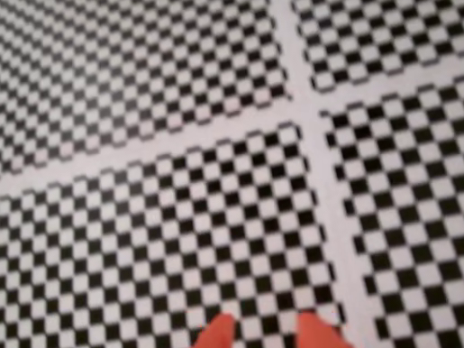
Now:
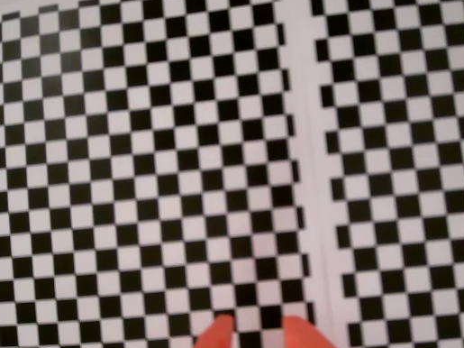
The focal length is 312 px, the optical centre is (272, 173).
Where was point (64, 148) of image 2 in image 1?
[146, 270]
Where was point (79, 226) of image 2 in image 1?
[159, 337]
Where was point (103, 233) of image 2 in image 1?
[177, 342]
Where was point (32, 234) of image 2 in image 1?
[122, 346]
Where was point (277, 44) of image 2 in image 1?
[304, 172]
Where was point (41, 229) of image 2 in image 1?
[129, 341]
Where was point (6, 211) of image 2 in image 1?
[101, 327]
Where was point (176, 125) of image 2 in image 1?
[231, 244]
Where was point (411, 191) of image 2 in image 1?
[437, 286]
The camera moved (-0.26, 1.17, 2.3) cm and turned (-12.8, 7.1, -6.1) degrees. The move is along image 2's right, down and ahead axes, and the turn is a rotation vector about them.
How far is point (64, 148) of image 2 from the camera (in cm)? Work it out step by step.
Match in image 1: (146, 270)
Lens distortion: small
Corrected for the turn = (146, 270) rotated by (12.8, -7.1, 6.1) degrees = (98, 185)
Parallax in y = 185 - 148 = 37 px
Pixels from centre = 185 - 173 = 12 px
Depth = (focal length × move down - pixels from centre × move ahead) / parallax = (312 × 1.17 - 12 × 2.3) / 37 = (365.04 - 27.6) / 37 = 337.44 / 37 = 9.1 cm
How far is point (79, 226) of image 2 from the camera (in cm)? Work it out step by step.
Match in image 1: (159, 337)
Lens distortion: small
Corrected for the turn = (159, 337) rotated by (12.8, -7.1, 6.1) degrees = (112, 248)
Parallax in x = 112 - 79 = 33 px
Pixels from centre = 112 - 272 = -160 px
Depth = (focal length × move right - pixels from centre × move ahead) / parallax = (312 × (-0.26) - (-160) × 2.3) / 33 = (-81.12 - (-368)) / 33 = 286.88 / 33 = 8.7 cm
